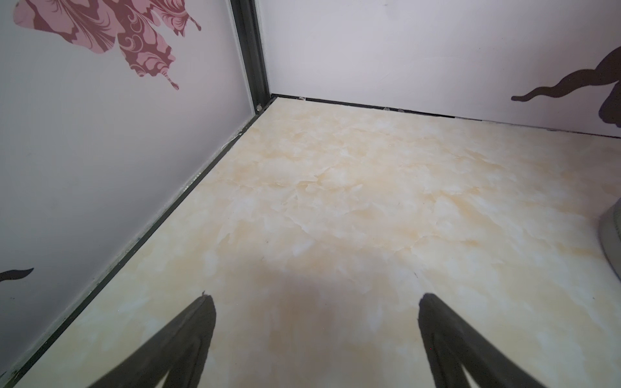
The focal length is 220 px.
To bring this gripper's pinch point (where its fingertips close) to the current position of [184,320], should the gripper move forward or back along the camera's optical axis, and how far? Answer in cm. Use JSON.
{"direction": "back", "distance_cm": 1.9}

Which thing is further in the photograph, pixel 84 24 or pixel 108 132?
pixel 108 132

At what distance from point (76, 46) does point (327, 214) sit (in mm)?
278

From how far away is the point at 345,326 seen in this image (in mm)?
167

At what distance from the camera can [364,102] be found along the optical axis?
43.3cm

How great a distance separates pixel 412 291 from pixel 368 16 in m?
0.373

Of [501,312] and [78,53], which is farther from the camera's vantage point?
[78,53]

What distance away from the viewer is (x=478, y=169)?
0.279m

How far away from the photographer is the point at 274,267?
0.199 metres

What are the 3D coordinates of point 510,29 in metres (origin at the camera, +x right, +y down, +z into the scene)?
(0.282, -0.207, 0.311)

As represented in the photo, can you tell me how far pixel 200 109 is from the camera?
34.1 cm

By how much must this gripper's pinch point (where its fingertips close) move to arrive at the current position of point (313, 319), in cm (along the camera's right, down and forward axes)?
(0.1, 4.8, 7.6)

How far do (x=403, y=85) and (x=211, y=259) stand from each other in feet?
1.305

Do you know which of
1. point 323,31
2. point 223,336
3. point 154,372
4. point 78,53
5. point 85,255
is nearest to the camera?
point 154,372

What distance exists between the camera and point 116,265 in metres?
0.256

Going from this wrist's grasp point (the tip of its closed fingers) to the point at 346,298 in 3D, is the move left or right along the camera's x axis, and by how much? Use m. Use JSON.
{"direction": "right", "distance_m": 0.027}

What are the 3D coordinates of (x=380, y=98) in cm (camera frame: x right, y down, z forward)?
(12.8, -15.5, 42.1)

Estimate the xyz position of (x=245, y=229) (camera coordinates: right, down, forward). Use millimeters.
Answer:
(-73, 44, 228)

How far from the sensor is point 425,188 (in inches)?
10.26

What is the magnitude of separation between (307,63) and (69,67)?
0.328m

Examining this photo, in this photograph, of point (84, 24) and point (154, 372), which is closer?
point (154, 372)

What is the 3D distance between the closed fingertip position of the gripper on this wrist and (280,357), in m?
0.091

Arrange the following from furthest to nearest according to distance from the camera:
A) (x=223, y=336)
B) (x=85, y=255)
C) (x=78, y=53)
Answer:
(x=85, y=255) > (x=78, y=53) > (x=223, y=336)

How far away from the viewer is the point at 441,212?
0.773 ft

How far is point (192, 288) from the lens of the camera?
189 mm

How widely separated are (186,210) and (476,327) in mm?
289

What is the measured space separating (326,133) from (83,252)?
12.64 inches
